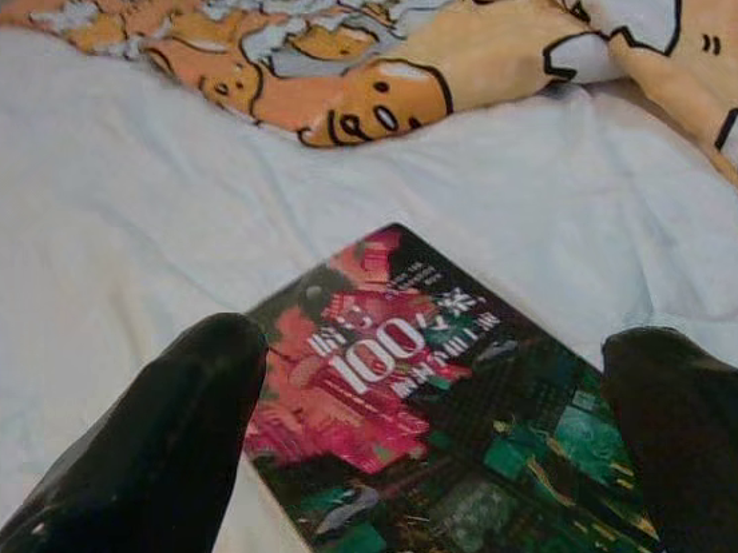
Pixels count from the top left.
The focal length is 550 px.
Input: Give me the range from the camera to the spot at pixel 371,43. [centimeters]
Output: 56.3 cm.
Input: How far back from the lens is the spot at pixel 480,179? [centimeters]
Output: 35.6 cm.
Input: Compared with the spot at pixel 436,205, is the spot at pixel 36,219 closer to the camera?
Output: No.
Input: So how far away from us is the spot at pixel 586,80 in this picture? [centimeters]
Output: 41.2 cm.
Input: What's the depth of the spot at pixel 457,418 in this frame? [centimeters]
Output: 22.5 cm.
